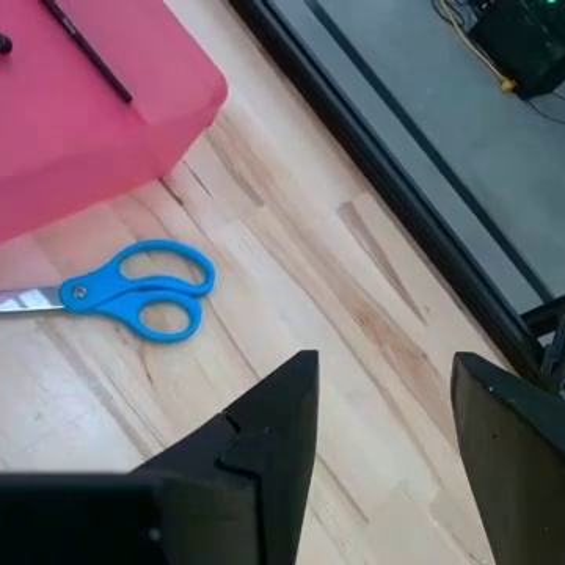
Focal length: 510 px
<question>Is the separation between the blue-handled scissors seen at <88, 298> and the tool tip below 20 inches? Return a boolean.</question>
<answer>True</answer>
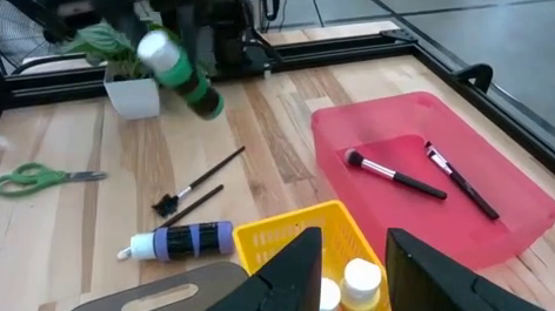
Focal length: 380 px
<question>Is the separation between the bottle seen at <185, 76> and the tool tip below 18 inches? Return a boolean.</question>
<answer>True</answer>
